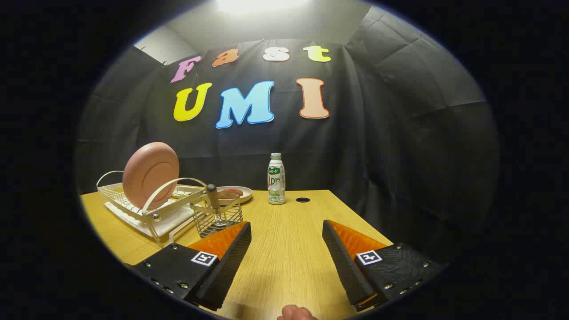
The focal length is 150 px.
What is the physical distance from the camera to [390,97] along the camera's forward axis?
504 mm

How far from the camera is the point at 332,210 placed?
40.6 centimetres

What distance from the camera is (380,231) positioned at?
0.558 metres

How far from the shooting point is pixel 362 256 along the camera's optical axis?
0.211 feet

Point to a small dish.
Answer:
[234,192]

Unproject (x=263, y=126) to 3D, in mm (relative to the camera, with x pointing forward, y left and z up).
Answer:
(692, 127, 222)

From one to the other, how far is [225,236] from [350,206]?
0.768 m

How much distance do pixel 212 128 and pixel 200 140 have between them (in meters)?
0.108

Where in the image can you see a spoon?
(213, 200)

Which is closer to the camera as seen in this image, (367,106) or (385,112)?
(385,112)

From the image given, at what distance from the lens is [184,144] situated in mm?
700

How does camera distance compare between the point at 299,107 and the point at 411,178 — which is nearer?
the point at 411,178

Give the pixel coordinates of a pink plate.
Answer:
[150,175]

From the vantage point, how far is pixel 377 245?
0.261ft

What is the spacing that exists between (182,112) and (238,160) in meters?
0.565

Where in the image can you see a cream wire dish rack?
(146,211)

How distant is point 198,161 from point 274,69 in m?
0.769

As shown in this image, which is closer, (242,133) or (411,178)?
(411,178)

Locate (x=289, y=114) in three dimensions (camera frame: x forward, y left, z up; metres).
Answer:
(0.685, -0.003, 0.297)

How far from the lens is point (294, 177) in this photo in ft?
2.326

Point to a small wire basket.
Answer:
[218, 218]

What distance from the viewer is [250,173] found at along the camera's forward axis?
2.324 feet
